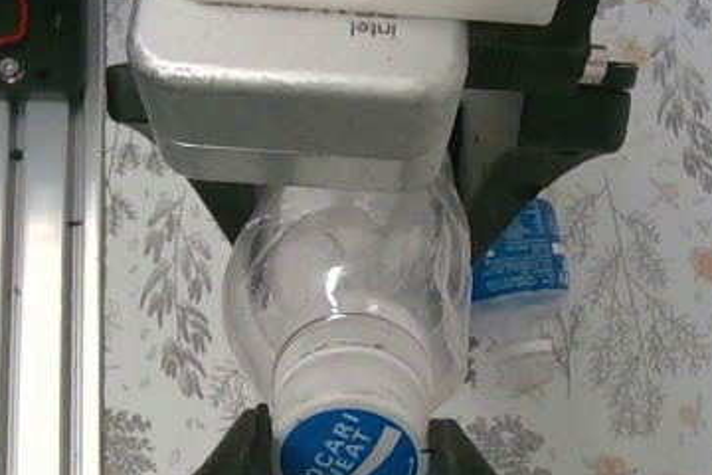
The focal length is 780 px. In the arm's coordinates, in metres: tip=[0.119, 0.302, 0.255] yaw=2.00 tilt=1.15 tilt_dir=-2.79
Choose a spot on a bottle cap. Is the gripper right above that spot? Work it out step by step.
Bottle cap: at (351, 400)
Spot straight below the gripper: (356, 433)
Gap right in the image: about -0.003 m
Gap up in the image: about 0.003 m
Image right, in the arm's axes = (cos(yaw), sin(yaw)) = (cos(2.00), sin(2.00)) = (-0.416, 0.909)
Image up, in the arm's axes = (-sin(yaw), cos(yaw)) = (-0.909, -0.416)
Move = gap right * image right + gap up * image up = -0.003 * (-0.416, 0.909) + 0.003 * (-0.909, -0.416) = (-0.001, -0.004) m
Goal = tip + move = (0.119, 0.302) + (-0.001, -0.004) = (0.118, 0.298) m
Distance to move = sqrt((-0.001)^2 + (-0.004)^2) = 0.004 m
Lined up (within 0.02 m)? 0.004 < 0.02, so yes
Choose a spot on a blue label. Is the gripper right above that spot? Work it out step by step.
Blue label: at (351, 464)
Spot straight below the gripper: (356, 433)
Gap right in the image: about -0.002 m
Gap up in the image: about -0.007 m
Image right, in the arm's axes = (cos(yaw), sin(yaw)) = (cos(2.00), sin(2.00)) = (-0.416, 0.909)
Image up, in the arm's axes = (-sin(yaw), cos(yaw)) = (-0.909, -0.416)
Move = gap right * image right + gap up * image up = -0.002 * (-0.416, 0.909) + (-0.007) * (-0.909, -0.416) = (0.007, 0.001) m
Goal = tip + move = (0.119, 0.302) + (0.007, 0.001) = (0.126, 0.303) m
Distance to move = sqrt(0.007^2 + 0.001^2) = 0.007 m
Lined up (within 0.02 m)? 0.007 < 0.02, so yes
